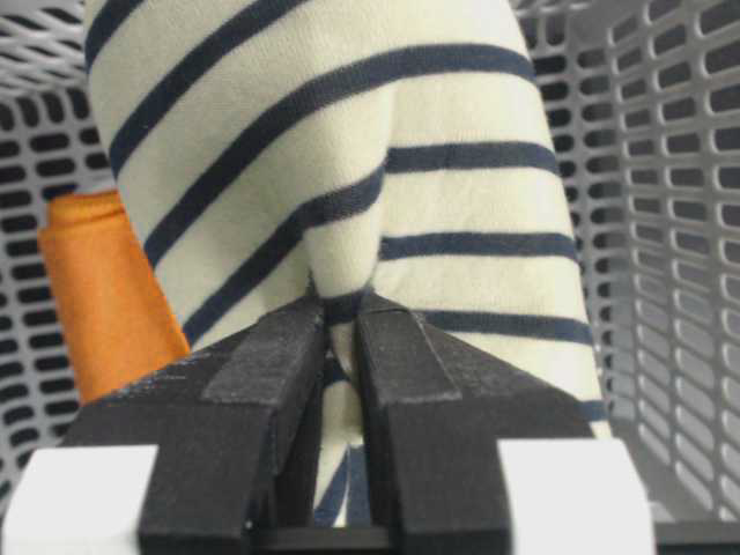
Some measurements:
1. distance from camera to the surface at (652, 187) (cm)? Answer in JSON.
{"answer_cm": 39.2}
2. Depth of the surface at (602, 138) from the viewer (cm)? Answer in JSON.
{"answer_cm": 44.0}
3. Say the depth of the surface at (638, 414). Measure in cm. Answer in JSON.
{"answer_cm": 46.0}
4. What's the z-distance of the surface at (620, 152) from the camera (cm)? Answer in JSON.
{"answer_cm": 42.0}
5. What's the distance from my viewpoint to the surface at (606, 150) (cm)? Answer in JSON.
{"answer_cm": 43.2}
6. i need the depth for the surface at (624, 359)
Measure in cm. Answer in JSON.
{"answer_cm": 46.6}
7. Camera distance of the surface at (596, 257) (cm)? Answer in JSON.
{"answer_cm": 45.1}
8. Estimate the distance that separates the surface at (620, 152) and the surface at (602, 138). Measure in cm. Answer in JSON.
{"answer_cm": 2.4}
